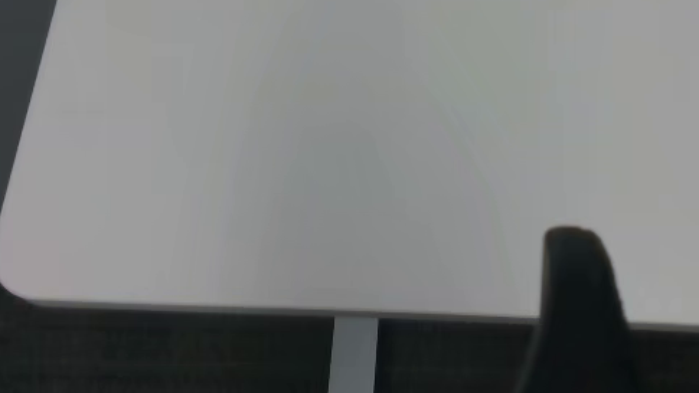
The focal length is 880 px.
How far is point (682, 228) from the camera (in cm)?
48.2
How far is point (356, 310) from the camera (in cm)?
46.5
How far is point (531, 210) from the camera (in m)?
0.487
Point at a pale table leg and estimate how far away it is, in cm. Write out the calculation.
Location: (352, 372)
Edges: (330, 369), (375, 372)
Size in pixels = sqrt((375 - 330)**2 + (372 - 369)**2) = 45 px
Real size ~ 5.9 cm
Distance from the camera = focal length * real size / size in pixels = 880 * 5.9 / 45 = 115.4 cm
